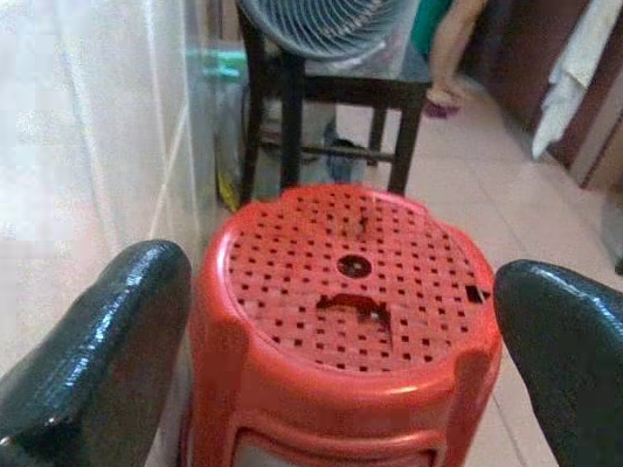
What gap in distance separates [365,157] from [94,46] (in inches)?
33.85

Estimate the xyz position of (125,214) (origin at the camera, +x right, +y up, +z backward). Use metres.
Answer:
(-0.130, 0.014, -0.336)

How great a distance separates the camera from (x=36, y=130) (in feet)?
0.65

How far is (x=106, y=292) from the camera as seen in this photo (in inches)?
2.96

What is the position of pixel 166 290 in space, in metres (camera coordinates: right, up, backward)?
(-0.026, -0.010, -0.086)

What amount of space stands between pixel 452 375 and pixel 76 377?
37.4 cm

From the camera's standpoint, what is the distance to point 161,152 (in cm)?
47.2

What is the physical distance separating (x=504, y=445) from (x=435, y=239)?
1.685 ft

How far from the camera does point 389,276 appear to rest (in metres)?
0.46

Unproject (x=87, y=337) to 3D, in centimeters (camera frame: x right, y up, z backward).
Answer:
(-3.1, -1.4, -6.6)

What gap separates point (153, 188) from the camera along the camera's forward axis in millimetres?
439

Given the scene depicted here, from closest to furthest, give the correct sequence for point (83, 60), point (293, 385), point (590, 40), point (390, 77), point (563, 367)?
point (563, 367)
point (83, 60)
point (293, 385)
point (390, 77)
point (590, 40)

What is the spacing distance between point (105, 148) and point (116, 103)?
1.50 inches

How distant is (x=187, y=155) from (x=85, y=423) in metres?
0.61

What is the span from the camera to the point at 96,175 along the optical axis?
0.885 ft

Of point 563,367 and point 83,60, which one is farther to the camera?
point 83,60

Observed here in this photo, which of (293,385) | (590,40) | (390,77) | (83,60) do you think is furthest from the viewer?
(590,40)

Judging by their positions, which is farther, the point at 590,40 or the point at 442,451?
the point at 590,40

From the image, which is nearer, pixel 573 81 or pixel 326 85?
pixel 326 85

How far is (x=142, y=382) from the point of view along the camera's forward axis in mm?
76

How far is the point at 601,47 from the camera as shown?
4.522 feet

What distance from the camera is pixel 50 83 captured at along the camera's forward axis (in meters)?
0.21

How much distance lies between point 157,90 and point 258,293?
0.678 feet
